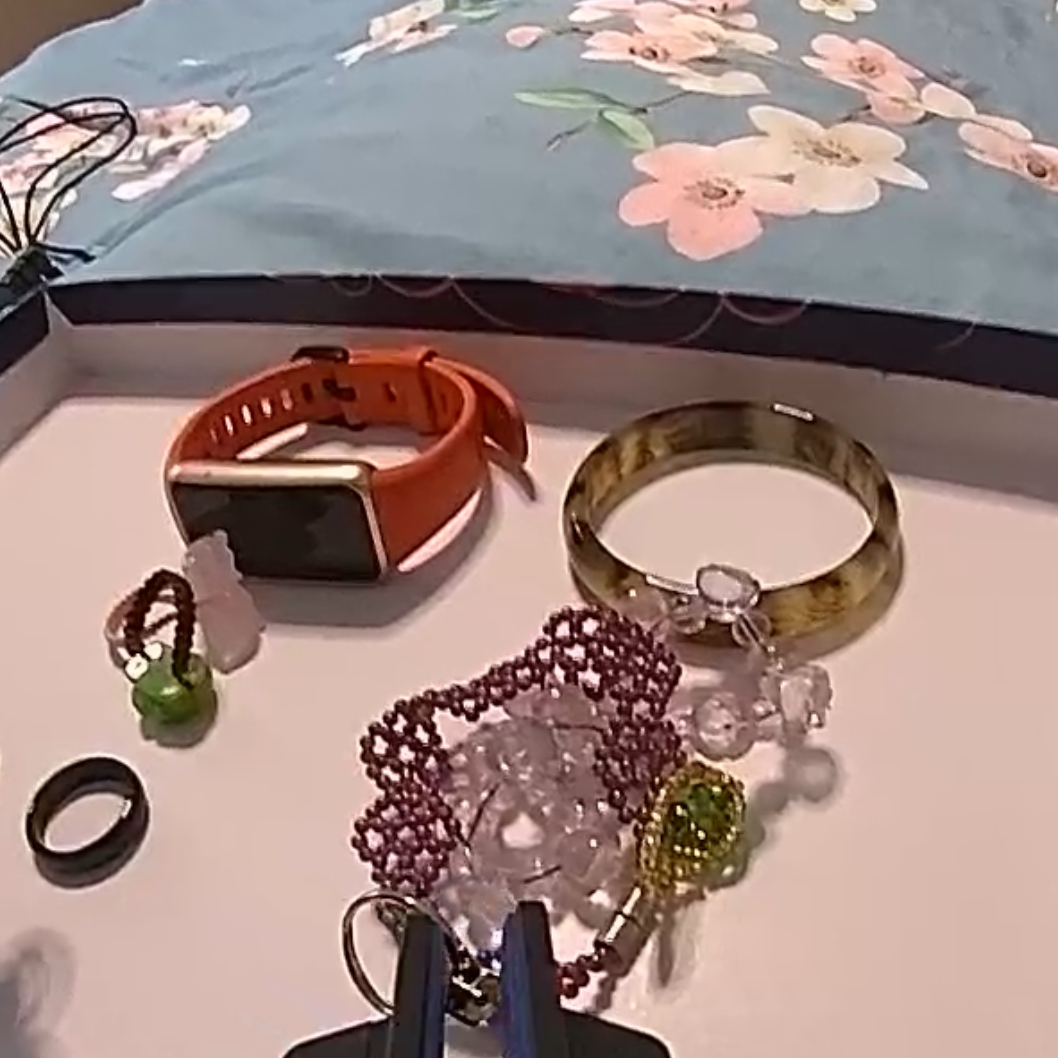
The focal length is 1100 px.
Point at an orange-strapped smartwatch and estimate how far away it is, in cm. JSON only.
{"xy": [333, 478], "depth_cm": 19.3}
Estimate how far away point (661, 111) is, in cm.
46.9
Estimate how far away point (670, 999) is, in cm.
14.1
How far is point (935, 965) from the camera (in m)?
0.136
